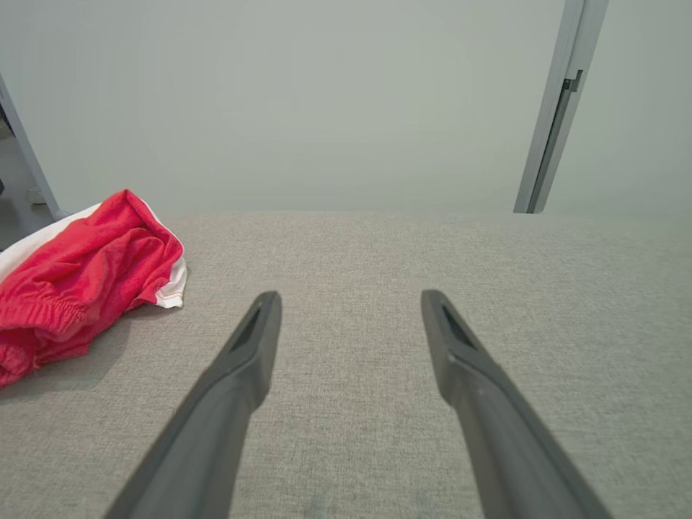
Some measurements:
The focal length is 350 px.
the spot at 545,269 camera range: 11.6 inches
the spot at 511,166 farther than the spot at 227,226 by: 8.4 inches
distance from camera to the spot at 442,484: 6.5 inches
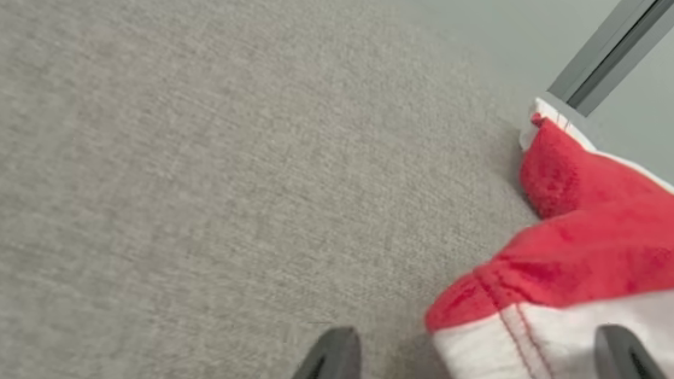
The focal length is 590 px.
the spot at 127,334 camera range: 4.5 inches
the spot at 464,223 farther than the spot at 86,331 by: 2.7 inches
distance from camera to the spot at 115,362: 4.3 inches
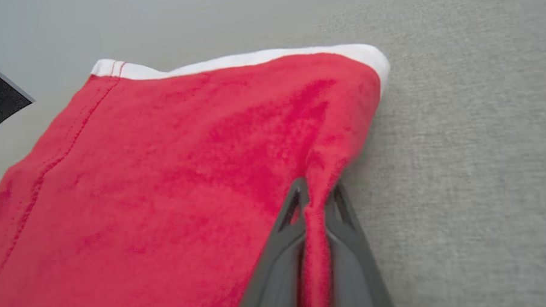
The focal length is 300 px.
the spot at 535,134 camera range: 4.1 inches
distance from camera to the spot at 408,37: 6.9 inches
